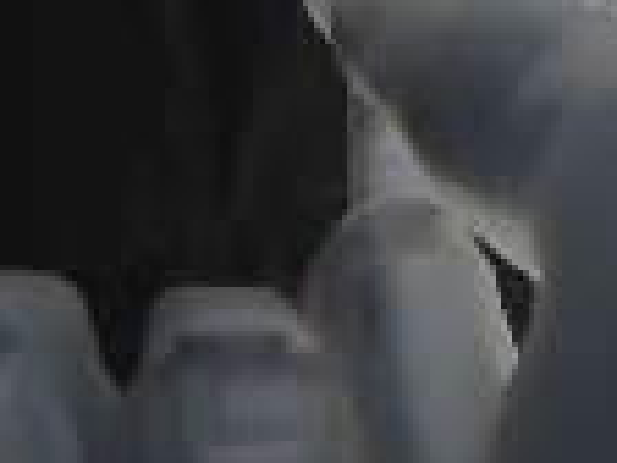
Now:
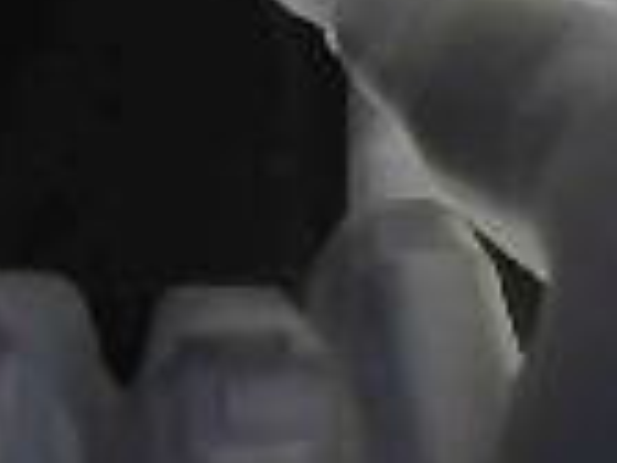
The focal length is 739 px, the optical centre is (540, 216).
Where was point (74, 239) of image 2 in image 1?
out of view
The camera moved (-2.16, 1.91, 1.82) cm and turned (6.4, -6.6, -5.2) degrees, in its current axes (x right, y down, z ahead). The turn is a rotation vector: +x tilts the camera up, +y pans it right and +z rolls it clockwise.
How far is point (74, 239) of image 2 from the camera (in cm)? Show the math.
Match in image 1: out of view, so can't triangulate
Depth by eye ≈ 48.1 cm
